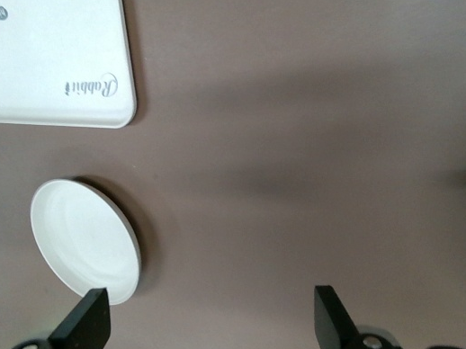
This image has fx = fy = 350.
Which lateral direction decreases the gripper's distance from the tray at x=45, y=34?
left
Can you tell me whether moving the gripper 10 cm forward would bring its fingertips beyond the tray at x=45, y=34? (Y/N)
N.
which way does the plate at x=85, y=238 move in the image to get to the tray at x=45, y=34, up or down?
up
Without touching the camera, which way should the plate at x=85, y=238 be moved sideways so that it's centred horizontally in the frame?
right
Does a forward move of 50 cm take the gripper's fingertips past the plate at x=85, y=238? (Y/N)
Y.
